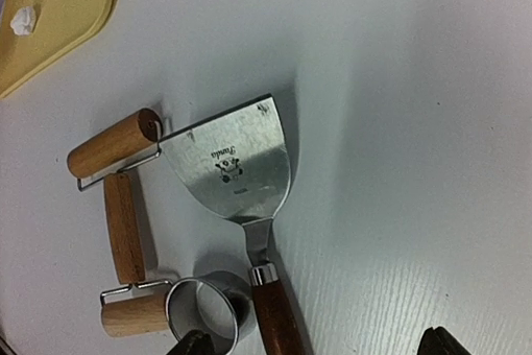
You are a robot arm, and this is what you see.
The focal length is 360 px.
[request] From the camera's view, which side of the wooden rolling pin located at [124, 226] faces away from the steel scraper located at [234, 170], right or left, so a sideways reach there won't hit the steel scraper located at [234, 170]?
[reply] left
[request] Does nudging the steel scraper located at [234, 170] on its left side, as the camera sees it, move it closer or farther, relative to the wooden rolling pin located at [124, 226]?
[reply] farther
